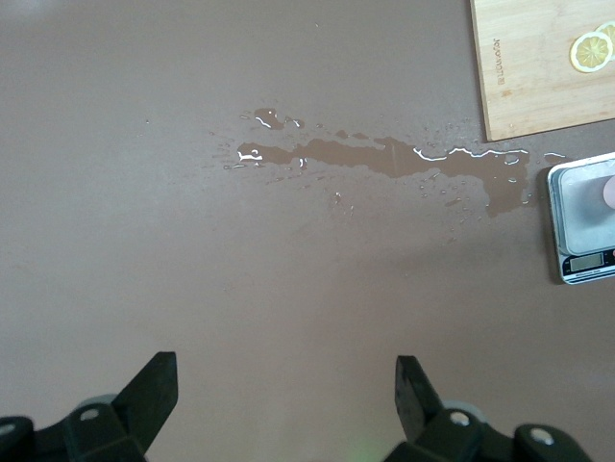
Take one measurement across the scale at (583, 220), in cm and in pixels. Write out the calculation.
Actual span ≈ 20.4 cm
Opposite edges: (580, 160), (580, 282)
Apparent span = 282 − 160 = 122 px
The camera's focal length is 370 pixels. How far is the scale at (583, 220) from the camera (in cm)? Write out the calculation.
Distance from the camera = focal length × actual span ÷ apparent span = 370 × 20.4 ÷ 122 = 61.9 cm
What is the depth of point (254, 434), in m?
0.687
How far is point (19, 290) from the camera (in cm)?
65.0
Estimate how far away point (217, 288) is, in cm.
64.9
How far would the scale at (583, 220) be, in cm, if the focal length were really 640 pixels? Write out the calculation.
Distance from the camera = focal length × actual span ÷ apparent span = 640 × 20.4 ÷ 122 = 107.0 cm
